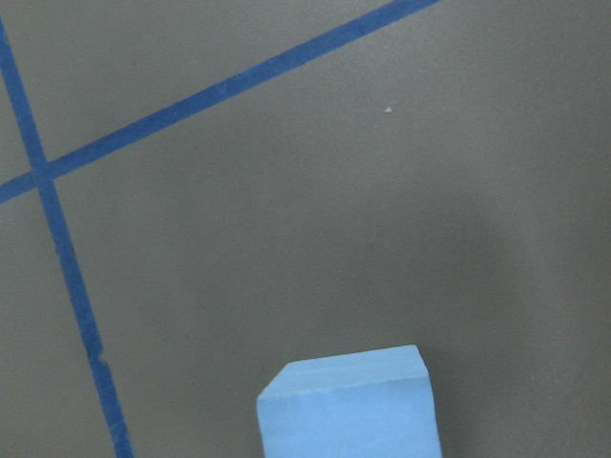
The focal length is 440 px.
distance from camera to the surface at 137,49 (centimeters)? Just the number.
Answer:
23.4
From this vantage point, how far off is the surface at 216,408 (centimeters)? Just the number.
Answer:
21.0
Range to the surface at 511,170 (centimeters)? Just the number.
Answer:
19.8
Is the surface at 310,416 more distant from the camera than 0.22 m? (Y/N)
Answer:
N
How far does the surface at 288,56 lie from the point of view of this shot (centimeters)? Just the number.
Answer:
21.9
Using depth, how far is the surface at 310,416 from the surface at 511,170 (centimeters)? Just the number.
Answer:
13.8
